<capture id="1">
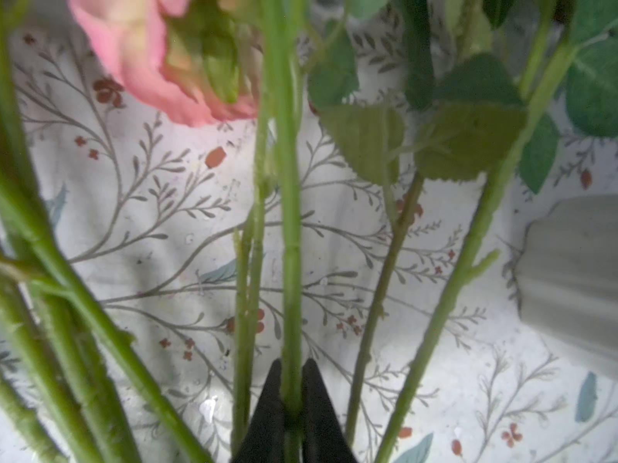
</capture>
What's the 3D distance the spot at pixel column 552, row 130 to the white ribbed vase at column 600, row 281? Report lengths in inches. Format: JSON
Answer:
{"value_in": 2.4}
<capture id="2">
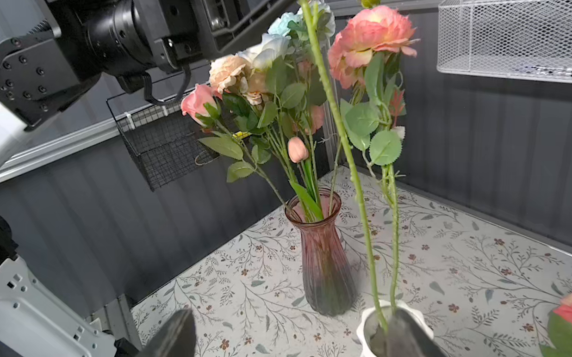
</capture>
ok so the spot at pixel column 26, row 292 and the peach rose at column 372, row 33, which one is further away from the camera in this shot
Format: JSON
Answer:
{"value": "spot at pixel column 26, row 292"}
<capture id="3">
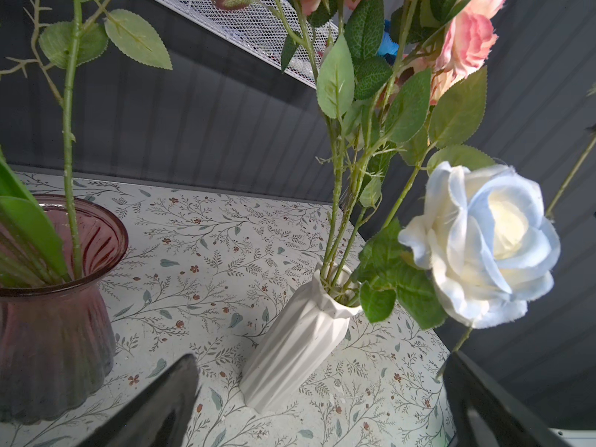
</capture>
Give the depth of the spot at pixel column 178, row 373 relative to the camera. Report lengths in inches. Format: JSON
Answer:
{"value_in": 3.4}
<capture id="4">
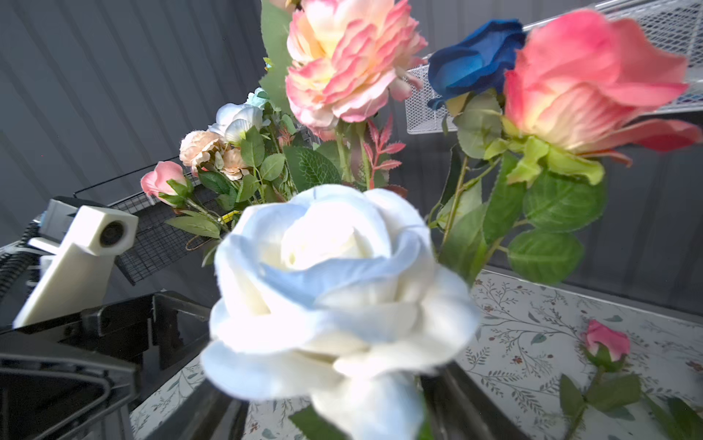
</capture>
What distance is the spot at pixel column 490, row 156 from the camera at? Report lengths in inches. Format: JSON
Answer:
{"value_in": 6.4}
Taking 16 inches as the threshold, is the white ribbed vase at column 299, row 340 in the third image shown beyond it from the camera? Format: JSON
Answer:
{"value": false}
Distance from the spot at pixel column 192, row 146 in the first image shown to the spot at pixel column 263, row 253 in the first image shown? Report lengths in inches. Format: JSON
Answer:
{"value_in": 2.1}
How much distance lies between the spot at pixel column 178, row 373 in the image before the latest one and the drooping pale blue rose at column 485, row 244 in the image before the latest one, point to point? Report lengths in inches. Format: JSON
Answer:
{"value_in": 5.1}
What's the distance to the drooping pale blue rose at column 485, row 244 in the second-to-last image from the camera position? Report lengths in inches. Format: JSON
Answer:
{"value_in": 4.1}
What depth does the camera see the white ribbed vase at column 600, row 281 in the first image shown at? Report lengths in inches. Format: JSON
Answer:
{"value_in": 4.5}
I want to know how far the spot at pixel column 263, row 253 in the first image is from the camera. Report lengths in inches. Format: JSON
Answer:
{"value_in": 4.5}
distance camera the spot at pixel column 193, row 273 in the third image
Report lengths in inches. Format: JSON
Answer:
{"value_in": 19.8}
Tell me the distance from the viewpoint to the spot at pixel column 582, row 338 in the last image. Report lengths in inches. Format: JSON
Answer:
{"value_in": 16.7}
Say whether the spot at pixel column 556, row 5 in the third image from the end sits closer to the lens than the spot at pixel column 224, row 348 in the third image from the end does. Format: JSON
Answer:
{"value": true}
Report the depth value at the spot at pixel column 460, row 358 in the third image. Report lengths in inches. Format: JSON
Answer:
{"value_in": 3.3}
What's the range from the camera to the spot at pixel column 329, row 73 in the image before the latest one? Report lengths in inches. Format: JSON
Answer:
{"value_in": 7.4}
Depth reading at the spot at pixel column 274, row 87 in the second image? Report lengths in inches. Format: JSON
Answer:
{"value_in": 20.2}
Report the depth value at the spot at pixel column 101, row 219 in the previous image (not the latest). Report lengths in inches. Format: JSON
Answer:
{"value_in": 9.8}
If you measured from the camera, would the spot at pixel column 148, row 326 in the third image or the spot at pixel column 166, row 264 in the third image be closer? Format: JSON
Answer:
{"value": "spot at pixel column 148, row 326 in the third image"}
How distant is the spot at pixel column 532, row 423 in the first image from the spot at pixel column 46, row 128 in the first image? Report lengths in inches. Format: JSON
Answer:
{"value_in": 10.5}
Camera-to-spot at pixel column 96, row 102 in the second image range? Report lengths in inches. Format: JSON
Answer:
{"value_in": 24.9}
